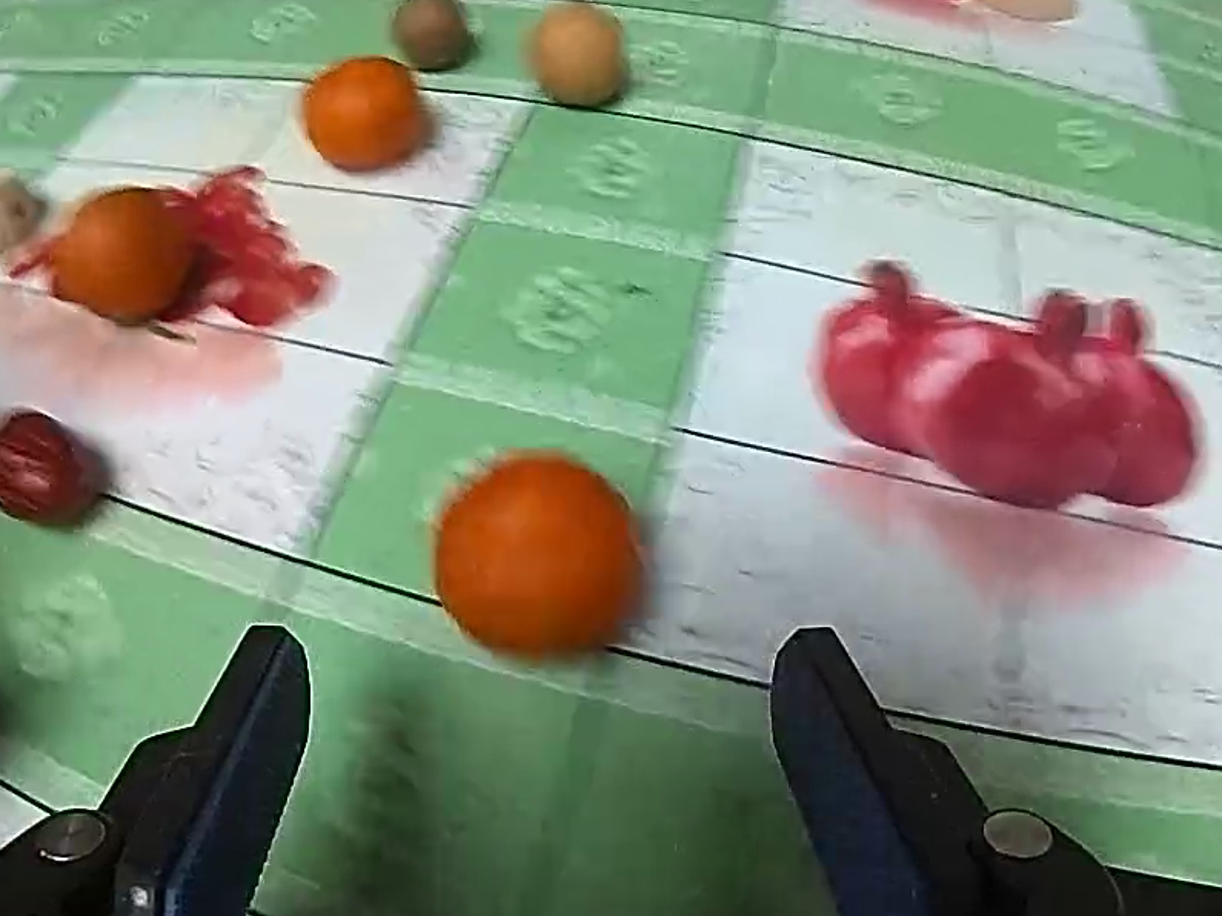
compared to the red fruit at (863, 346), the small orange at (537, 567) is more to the left in this shot.
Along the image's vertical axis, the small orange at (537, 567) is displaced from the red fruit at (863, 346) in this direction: down.
